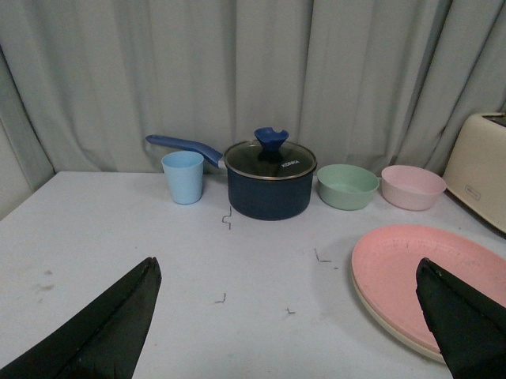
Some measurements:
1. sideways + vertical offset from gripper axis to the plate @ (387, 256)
right by 7.5in, down by 9.6in
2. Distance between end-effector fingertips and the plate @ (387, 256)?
16.4in
